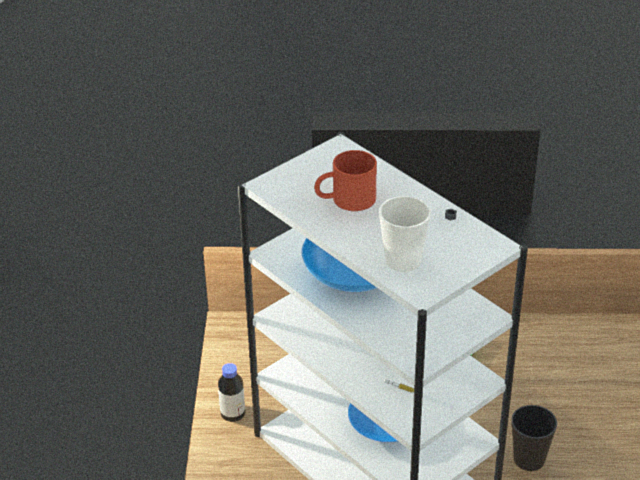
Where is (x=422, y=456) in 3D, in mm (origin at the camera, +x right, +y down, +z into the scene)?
(191, 404, 2404)

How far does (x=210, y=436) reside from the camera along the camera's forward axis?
2682 mm

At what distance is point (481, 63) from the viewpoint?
538.5cm

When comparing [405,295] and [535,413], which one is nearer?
[405,295]

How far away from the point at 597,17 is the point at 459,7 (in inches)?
23.90

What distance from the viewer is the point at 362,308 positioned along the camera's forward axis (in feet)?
7.40

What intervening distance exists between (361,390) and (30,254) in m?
2.40

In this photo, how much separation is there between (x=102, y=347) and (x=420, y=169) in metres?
1.25

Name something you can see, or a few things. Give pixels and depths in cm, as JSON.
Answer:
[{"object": "cup", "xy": [532, 436], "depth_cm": 262.5}]

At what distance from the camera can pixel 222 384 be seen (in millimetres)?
2658

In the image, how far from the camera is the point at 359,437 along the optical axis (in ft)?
8.01

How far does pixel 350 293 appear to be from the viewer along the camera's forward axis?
7.501ft

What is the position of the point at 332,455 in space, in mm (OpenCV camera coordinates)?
(25, 437, 2616)

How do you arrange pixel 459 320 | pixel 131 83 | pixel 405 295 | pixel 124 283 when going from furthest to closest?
1. pixel 131 83
2. pixel 124 283
3. pixel 459 320
4. pixel 405 295

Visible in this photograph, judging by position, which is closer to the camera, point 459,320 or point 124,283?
point 459,320

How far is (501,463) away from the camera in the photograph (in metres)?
2.46

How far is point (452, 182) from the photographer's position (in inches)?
176.98

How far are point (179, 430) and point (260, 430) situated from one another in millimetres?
1184
